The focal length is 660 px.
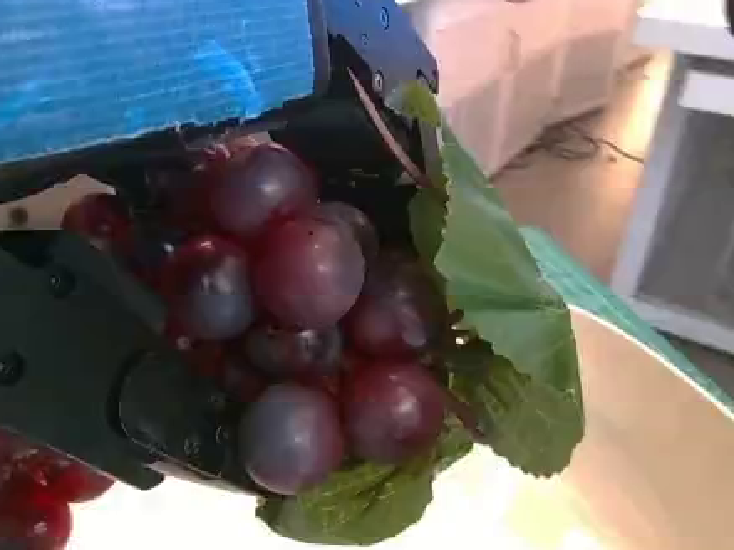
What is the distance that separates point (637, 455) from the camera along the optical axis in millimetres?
280

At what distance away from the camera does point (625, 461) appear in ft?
0.93

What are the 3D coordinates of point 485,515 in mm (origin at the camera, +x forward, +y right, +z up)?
(269, 47, -95)

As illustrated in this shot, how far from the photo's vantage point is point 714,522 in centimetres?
25.1

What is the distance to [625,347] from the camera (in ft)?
0.97

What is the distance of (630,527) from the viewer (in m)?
0.27

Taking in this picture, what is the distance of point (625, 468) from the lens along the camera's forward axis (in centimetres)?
28.1

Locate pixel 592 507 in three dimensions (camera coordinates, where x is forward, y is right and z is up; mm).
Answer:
(276, 91, -94)

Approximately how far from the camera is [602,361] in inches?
11.88

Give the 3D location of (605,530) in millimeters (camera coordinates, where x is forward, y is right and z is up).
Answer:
(267, 93, -100)

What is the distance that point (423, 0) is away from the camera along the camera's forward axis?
1.81 metres

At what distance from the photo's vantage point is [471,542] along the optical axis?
0.26 meters
